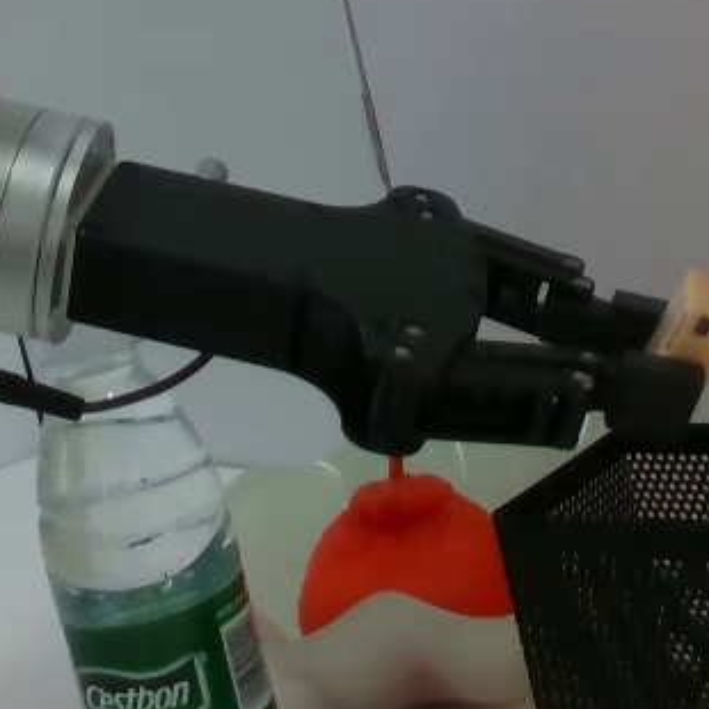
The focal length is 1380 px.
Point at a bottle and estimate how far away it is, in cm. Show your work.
Pixel: (145, 566)
Edges: (61, 618), (241, 574)
Apparent size = √((241 - 61)² + (618 - 574)²) = 185 px
Real size ≈ 5.7 cm
Distance = focal length · real size / apparent size = 1380 · 5.7 / 185 = 42.5 cm
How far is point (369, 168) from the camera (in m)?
0.695
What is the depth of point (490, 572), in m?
0.474
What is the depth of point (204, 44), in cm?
76.9
